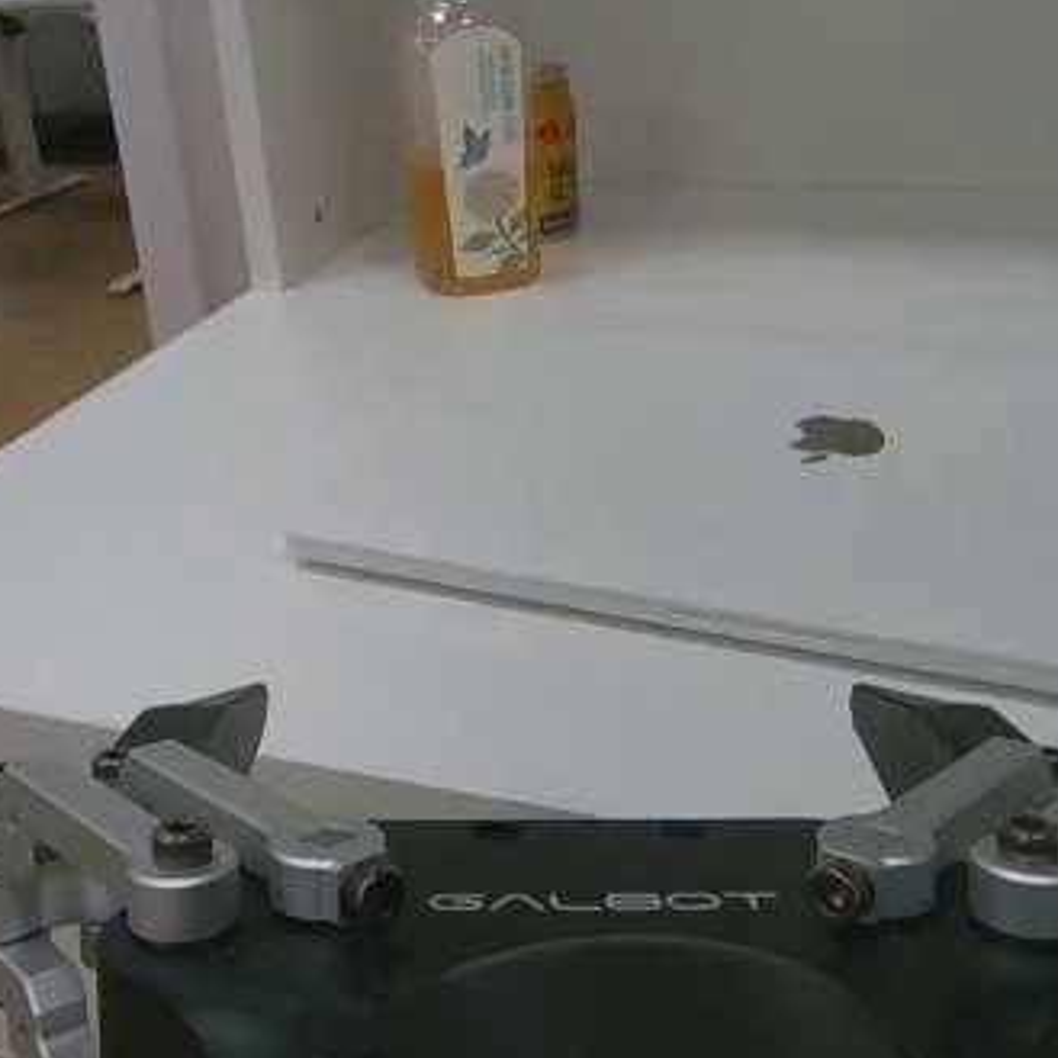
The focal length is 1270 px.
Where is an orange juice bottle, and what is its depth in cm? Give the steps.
Location: (467, 72)
Opposite edges: (408, 75), (521, 67)
Apparent size = √((521 − 408)² + (75 − 67)²) = 113 px
True size ≈ 5.3 cm
Distance from the camera = focal length × true size / apparent size = 1270 × 5.3 / 113 = 59.6 cm
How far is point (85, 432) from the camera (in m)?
0.50
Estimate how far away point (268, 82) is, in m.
0.63
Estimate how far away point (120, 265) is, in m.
3.42
